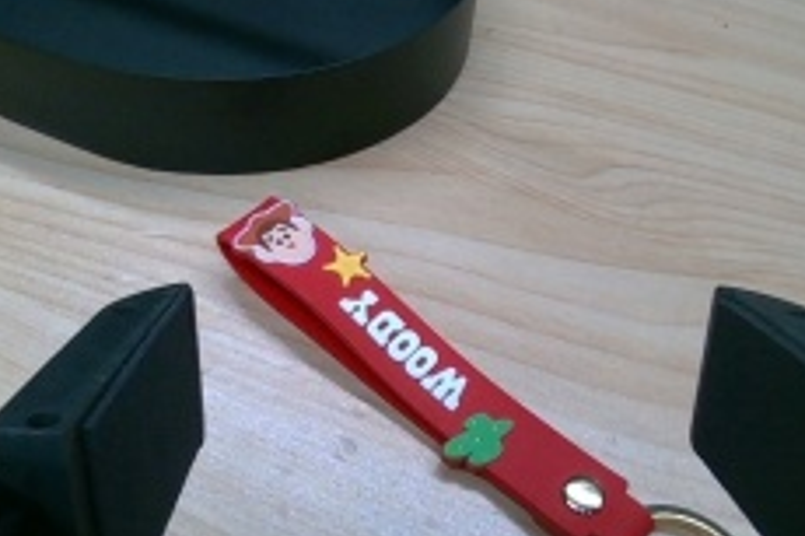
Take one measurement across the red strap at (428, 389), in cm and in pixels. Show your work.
Physical span ≈ 1.6 cm
Opposite edges: (407, 414), (457, 356)
Span in the image = √((457 - 407)² + (414 - 356)²) = 77 px
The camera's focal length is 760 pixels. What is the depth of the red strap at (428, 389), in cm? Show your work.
Distance from the camera = focal length × physical span / span in the image = 760 × 1.6 / 77 = 15.8 cm
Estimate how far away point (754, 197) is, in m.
0.209
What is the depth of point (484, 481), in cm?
15.1
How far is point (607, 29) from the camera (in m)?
0.257
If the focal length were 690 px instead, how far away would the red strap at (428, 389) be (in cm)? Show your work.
Distance from the camera = focal length × physical span / span in the image = 690 × 1.6 / 77 = 14.3 cm
